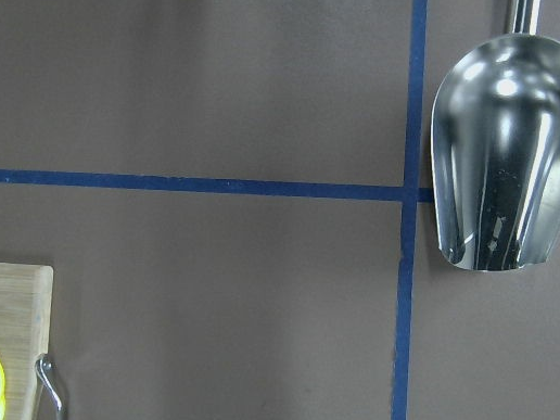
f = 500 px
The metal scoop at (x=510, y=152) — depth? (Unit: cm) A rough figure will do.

32 cm

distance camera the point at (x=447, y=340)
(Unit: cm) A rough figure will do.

34 cm

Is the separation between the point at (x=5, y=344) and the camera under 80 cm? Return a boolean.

True

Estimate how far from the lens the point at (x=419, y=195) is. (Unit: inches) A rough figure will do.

14 in

